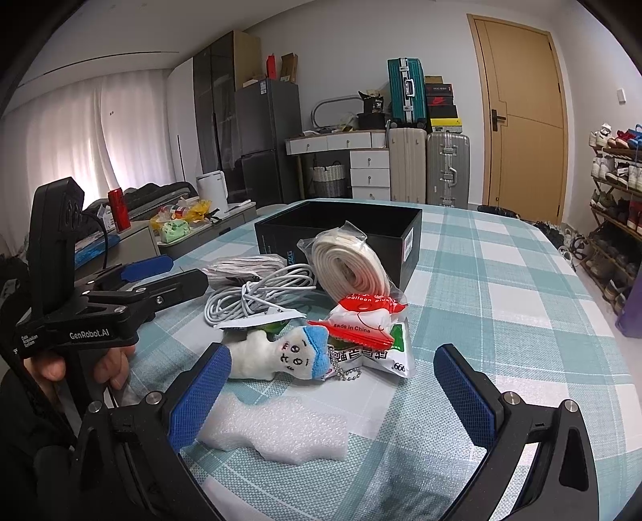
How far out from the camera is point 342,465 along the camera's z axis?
11.1cm

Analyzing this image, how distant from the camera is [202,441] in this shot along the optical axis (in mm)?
117

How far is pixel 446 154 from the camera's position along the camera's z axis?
5.084 ft

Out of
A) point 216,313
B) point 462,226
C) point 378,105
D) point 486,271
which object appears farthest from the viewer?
point 378,105

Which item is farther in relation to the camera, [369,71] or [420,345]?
[369,71]

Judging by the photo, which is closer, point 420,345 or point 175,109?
point 420,345

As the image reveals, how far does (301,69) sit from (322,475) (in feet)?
9.981

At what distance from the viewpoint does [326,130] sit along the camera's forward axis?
1.949m

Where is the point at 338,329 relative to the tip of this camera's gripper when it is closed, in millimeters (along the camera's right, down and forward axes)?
(2, 1, 46)

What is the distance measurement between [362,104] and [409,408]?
226.0 centimetres

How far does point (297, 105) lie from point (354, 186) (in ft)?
4.011

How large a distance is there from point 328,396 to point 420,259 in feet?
0.788

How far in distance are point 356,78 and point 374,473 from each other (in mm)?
2705

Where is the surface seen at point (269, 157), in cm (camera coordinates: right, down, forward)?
(-63.3, -119.7, 218.3)

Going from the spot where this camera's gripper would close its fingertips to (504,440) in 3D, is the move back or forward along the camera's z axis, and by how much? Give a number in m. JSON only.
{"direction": "back", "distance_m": 0.084}

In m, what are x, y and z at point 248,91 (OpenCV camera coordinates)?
(-0.861, -1.893, 1.867)

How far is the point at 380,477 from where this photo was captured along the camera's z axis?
102mm

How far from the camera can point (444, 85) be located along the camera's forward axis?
140.7 centimetres

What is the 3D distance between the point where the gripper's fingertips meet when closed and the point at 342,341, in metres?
0.046

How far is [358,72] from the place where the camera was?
5.852 ft

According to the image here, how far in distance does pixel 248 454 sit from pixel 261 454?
0.62 inches

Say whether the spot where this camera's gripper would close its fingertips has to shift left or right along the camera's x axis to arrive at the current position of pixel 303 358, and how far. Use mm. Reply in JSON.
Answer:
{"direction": "left", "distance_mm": 20}

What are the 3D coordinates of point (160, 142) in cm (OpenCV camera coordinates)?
(-250.0, -196.4, 249.4)

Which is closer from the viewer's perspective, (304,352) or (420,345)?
(304,352)

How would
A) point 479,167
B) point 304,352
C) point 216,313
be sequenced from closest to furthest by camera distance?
point 304,352
point 216,313
point 479,167

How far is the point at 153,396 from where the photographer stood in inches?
2.40

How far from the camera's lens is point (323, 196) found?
2.200 m
